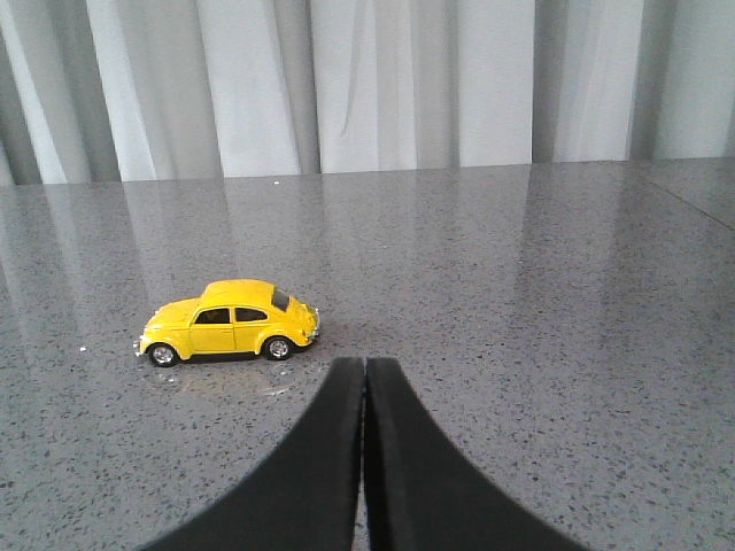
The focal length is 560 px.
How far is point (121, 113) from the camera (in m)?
0.706
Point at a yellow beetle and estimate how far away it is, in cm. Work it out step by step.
Position in the image: (238, 315)
Edge pixels: (146, 326), (318, 316)
Apparent span = sqrt((318 - 146)^2 + (326 - 316)^2) = 172 px
Real span ≈ 10.4 cm
Depth = focal length * real span / apparent span = 560 * 10.4 / 172 = 33.9 cm
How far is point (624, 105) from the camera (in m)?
0.717
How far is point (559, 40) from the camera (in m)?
0.695
